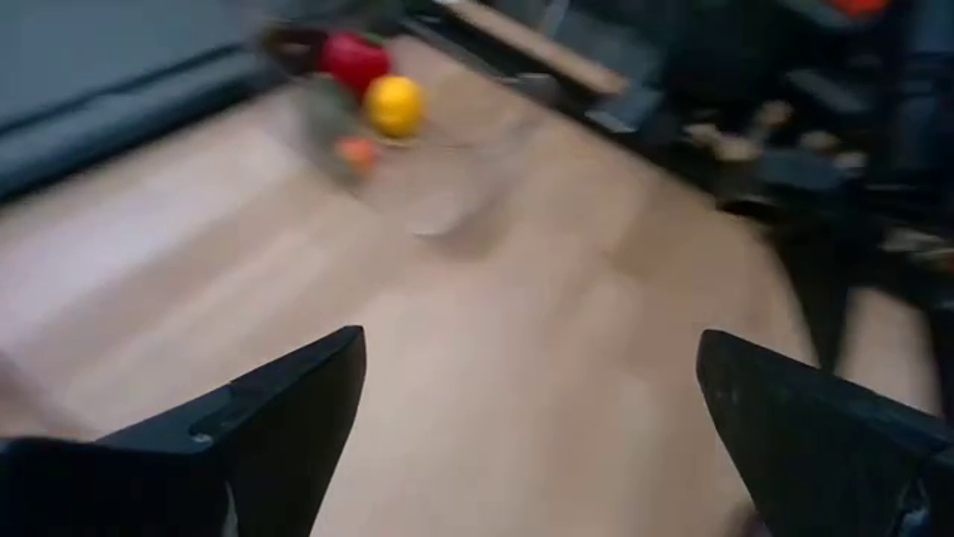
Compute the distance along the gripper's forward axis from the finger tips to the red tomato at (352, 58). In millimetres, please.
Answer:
416 mm.
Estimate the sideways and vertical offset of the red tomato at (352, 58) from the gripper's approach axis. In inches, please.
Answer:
Left 5.4 in; up 3.6 in.
